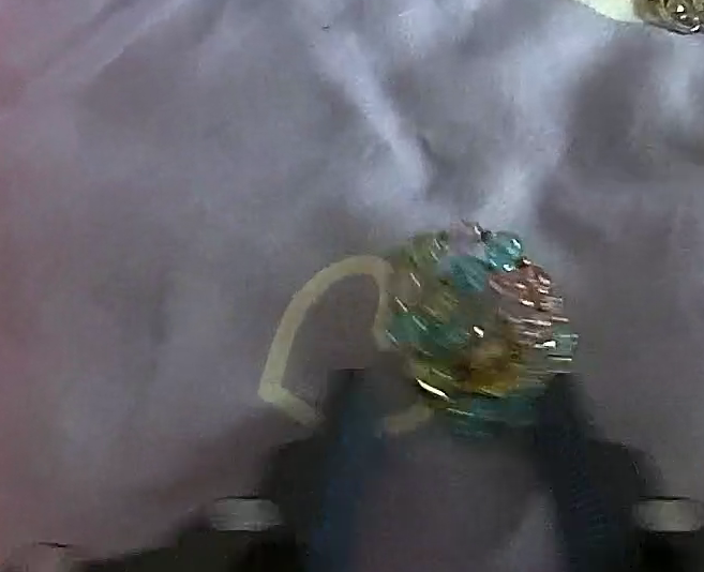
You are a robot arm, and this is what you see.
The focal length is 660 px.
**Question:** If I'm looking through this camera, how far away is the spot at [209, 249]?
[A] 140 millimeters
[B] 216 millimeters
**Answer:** A

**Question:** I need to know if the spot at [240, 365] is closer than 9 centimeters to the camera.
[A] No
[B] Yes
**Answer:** A

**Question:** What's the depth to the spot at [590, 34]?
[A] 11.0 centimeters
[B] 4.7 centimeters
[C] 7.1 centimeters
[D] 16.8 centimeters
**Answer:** D

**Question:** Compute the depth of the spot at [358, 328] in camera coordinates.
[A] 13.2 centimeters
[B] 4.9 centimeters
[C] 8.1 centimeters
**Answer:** A

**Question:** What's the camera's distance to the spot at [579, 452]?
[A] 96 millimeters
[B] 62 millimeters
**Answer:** A

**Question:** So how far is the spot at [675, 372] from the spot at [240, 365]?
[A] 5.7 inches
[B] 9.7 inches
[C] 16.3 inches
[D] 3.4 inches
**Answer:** D

